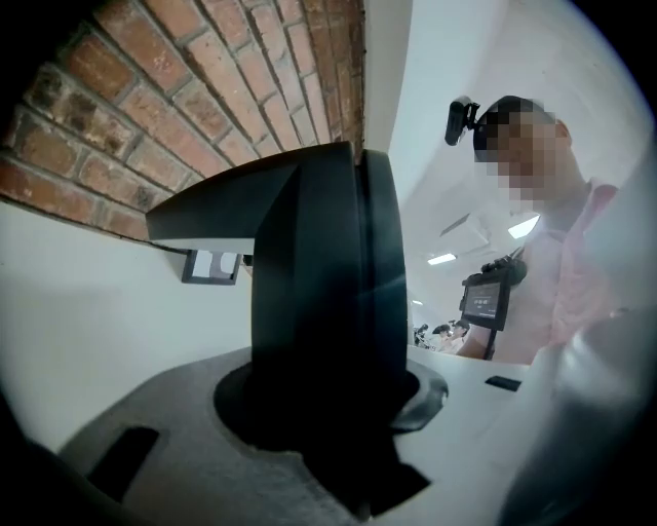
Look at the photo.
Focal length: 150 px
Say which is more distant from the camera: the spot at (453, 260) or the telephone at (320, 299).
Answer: The spot at (453, 260).
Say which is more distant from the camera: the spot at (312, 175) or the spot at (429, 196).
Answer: The spot at (429, 196).
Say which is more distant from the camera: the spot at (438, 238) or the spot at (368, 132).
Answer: The spot at (438, 238).
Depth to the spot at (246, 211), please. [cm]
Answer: 7.2 centimeters.
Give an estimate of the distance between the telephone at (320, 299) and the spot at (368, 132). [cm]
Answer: 65.8 centimeters.
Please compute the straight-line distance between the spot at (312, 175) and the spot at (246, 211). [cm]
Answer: 3.8 centimeters.
